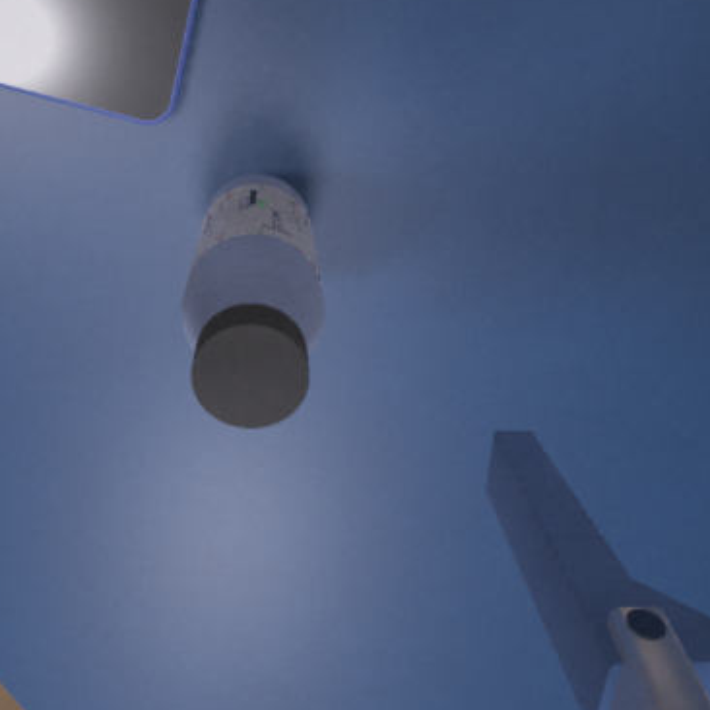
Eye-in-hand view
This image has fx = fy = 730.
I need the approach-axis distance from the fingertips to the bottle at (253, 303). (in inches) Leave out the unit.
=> 2.4
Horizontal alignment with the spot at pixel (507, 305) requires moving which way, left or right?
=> right
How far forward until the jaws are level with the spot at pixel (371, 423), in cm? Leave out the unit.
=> 16.9
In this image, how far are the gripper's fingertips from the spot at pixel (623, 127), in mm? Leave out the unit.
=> 228
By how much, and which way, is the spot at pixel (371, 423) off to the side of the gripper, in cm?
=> right: 6.0
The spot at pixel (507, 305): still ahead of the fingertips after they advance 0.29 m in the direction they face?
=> No
